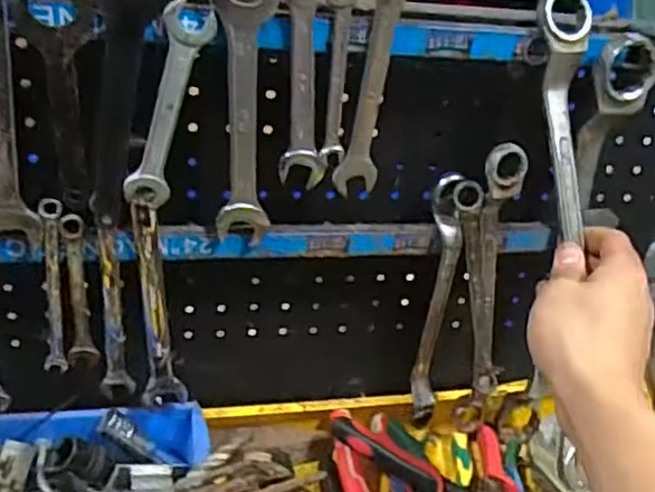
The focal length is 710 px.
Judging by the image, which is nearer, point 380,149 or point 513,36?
point 513,36

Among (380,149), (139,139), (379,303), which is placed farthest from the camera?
(379,303)

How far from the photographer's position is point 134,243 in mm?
477

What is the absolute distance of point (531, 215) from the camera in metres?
0.562

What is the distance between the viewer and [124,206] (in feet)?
1.510

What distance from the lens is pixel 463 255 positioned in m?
0.537

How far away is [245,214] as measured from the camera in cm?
48.3

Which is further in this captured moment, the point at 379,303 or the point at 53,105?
the point at 379,303

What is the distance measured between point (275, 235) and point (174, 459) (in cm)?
21.1

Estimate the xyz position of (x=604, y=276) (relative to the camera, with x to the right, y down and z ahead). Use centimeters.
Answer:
(16.5, 1.8, 41.7)

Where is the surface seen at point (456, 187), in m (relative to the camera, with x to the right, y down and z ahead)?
(0.093, -0.042, 0.506)

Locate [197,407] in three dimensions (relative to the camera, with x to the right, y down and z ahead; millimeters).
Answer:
(-105, 130, 574)

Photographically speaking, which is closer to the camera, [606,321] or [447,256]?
[606,321]

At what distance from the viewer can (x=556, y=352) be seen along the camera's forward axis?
0.393m

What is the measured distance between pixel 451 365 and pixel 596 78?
0.276 m

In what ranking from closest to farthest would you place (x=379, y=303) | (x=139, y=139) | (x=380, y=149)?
(x=139, y=139)
(x=380, y=149)
(x=379, y=303)

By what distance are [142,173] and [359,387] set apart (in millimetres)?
289

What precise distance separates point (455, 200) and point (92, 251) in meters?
0.253

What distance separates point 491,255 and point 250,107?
0.719 ft

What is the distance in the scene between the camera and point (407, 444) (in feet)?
1.952

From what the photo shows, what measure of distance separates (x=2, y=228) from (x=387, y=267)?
28.0 centimetres

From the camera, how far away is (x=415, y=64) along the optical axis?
19.07 inches

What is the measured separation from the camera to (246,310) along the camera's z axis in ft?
1.852
